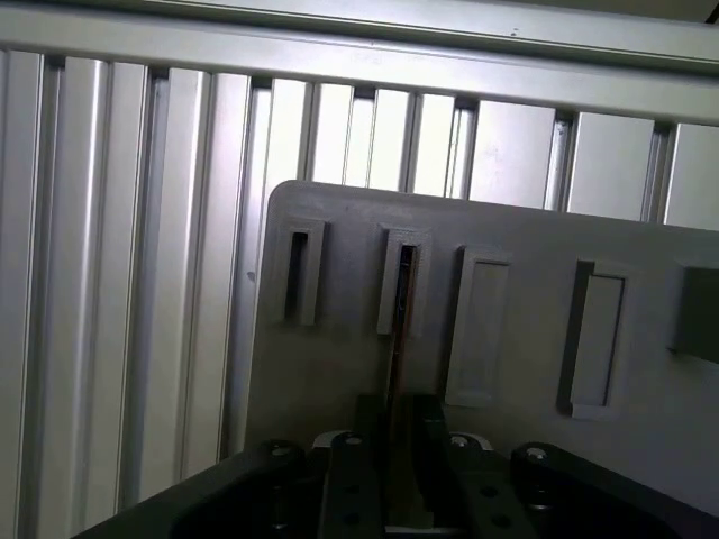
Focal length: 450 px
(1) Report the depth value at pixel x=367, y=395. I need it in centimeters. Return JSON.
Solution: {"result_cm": 16.3}
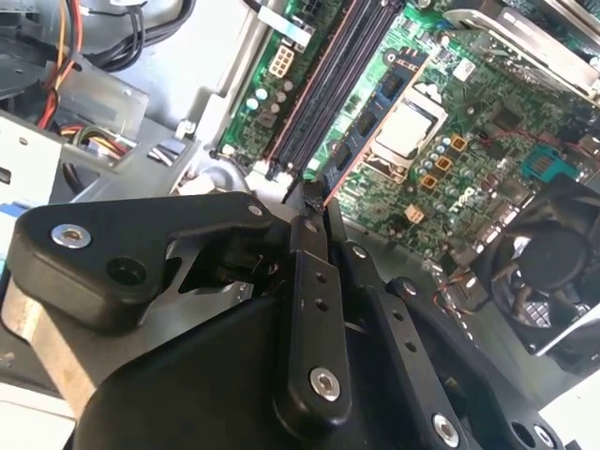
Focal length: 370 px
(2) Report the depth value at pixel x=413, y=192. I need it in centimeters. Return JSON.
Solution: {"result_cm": 31.6}
